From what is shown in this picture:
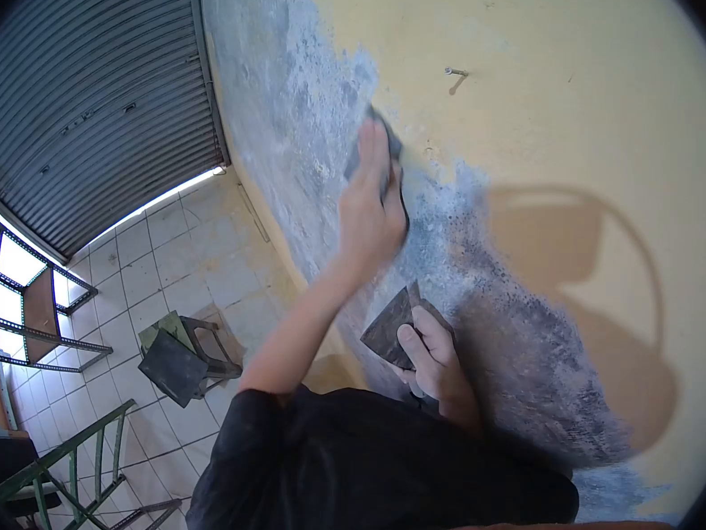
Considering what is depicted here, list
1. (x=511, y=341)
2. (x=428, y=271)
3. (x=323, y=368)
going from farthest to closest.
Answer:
(x=323, y=368), (x=428, y=271), (x=511, y=341)

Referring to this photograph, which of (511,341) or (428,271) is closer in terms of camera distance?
(511,341)

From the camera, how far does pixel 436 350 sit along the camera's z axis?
291 millimetres

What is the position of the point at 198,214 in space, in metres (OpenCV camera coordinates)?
(-1.054, -0.342, 1.650)

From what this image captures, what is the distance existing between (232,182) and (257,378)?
1787 millimetres

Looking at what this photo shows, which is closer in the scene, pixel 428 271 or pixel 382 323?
pixel 382 323

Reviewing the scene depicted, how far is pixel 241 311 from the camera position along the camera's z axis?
1.440 metres

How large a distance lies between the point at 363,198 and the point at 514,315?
191mm

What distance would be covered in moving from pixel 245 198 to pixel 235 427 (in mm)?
1713

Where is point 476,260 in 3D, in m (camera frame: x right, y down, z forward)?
(0.119, -0.004, 0.247)

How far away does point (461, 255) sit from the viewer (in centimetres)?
26.5

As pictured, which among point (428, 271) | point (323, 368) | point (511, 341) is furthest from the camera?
point (323, 368)

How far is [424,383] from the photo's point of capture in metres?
0.289

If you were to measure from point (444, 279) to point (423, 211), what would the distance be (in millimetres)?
82

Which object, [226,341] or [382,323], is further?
[226,341]

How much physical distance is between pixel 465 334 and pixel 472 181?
0.190 meters

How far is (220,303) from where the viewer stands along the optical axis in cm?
145.7

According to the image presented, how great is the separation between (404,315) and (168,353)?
104.3 cm

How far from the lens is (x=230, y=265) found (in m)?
1.550

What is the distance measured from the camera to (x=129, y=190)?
134.6 cm

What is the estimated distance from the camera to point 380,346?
0.898ft

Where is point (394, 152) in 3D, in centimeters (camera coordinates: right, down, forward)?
(4.4, -11.9, 27.5)

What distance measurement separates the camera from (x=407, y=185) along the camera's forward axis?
0.291 meters
